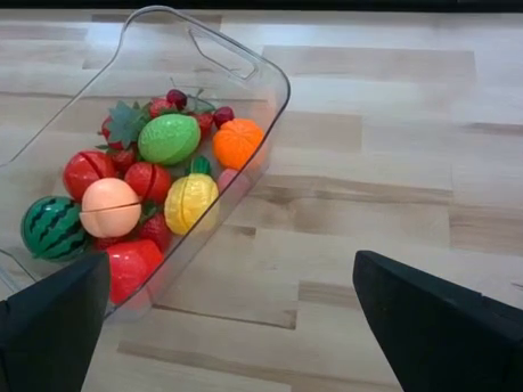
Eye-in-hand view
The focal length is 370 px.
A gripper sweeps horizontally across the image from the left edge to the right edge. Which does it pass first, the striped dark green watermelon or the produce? The striped dark green watermelon
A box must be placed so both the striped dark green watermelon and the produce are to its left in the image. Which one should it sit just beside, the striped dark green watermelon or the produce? The produce
